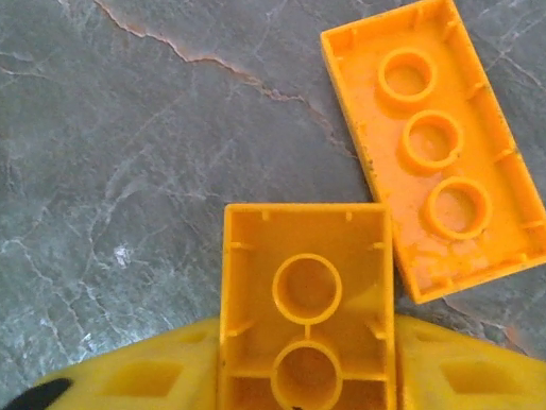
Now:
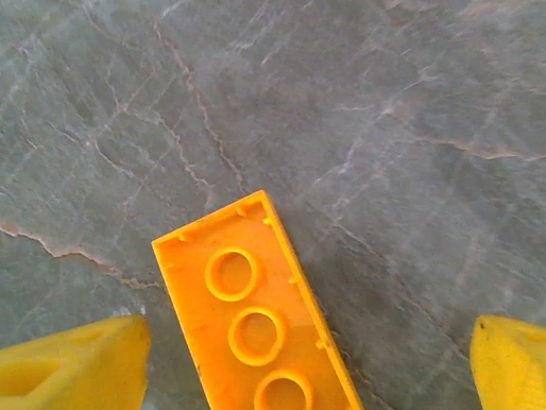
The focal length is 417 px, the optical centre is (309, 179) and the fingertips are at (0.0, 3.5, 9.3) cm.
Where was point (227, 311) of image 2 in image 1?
[402, 112]
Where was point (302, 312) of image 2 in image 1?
[484, 120]
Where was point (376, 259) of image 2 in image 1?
out of view
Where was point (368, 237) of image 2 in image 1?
[538, 72]
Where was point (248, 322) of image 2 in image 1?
[422, 126]
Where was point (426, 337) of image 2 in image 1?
out of view
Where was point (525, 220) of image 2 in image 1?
out of view
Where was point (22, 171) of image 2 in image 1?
out of view
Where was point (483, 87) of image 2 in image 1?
out of view
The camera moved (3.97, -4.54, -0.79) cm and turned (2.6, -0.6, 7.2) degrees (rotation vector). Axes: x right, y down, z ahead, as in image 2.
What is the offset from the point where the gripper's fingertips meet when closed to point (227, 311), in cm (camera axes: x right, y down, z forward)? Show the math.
Match in image 1: (402, 112)
Lens distortion: small
With the camera's turn undone = (402, 112) rotated by (-2.6, 0.6, -7.2) degrees = (398, 120)
Shift in y = 120 - 311 = -191 px
Pixels from centre = 120 - 179 = -59 px
Depth = (focal length * move down - pixels from centre * move ahead) / shift = (417 * (-4.54) - (-59) * (-0.79)) / (-191) = (-1893.18 - 46.61) / (-191) = -1939.79 / (-191) = 10.2 cm
Right of the camera = (x - centre x) * depth / focal length = (227 - 309) * 10.2 / 417 = -2.0 cm
Down from the camera = (y - centre y) * depth / focal length = (311 - 179) * 10.2 / 417 = 3.2 cm
Offset = (right, down, depth) - fingertips = (-2.0, 3.2, 10.2) - (0.0, 3.5, 9.3) = (-2.0, -0.3, 0.9) cm
Between the fingers? maybe
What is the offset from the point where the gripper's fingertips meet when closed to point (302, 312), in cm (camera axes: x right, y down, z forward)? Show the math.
Match in image 1: (484, 120)
Lens distortion: small
With the camera's turn undone = (484, 120) rotated by (-2.6, 0.6, -7.2) degrees = (480, 117)
Shift in y = 117 - 312 = -195 px
Pixels from centre = 117 - 179 = -62 px
Depth = (focal length * move down - pixels from centre * move ahead) / shift = (417 * (-4.54) - (-62) * (-0.79)) / (-195) = (-1893.18 - 48.98) / (-195) = -1942.16 / (-195) = 10.0 cm
Right of the camera = (x - centre x) * depth / focal length = (302 - 309) * 10.0 / 417 = -0.2 cm
Down from the camera = (y - centre y) * depth / focal length = (312 - 179) * 10.0 / 417 = 3.2 cm
Offset = (right, down, depth) - fingertips = (-0.2, 3.2, 10.0) - (0.0, 3.5, 9.3) = (-0.2, -0.3, 0.7) cm
Between the fingers? maybe
